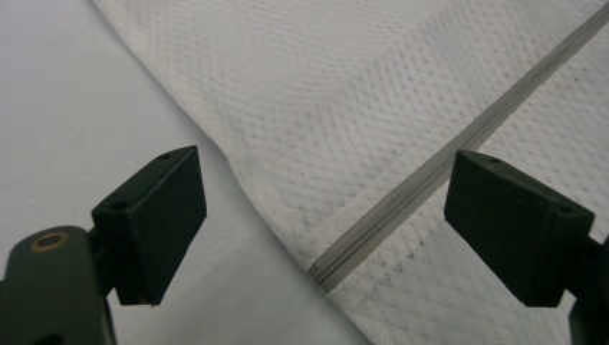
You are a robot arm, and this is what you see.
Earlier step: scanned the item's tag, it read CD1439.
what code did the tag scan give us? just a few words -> CD1439
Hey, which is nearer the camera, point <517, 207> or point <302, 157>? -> point <517, 207>
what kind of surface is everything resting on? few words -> plain pale grey-white surface
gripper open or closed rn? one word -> Open
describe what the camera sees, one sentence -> Two black gripper jaws sit over a white mesh-textured fabric with a grey zipper-like strip running diagonally across it, on a plain pale surface.
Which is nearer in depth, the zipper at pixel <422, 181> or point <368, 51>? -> the zipper at pixel <422, 181>
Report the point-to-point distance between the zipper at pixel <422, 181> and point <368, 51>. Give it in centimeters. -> about 9.0 centimeters
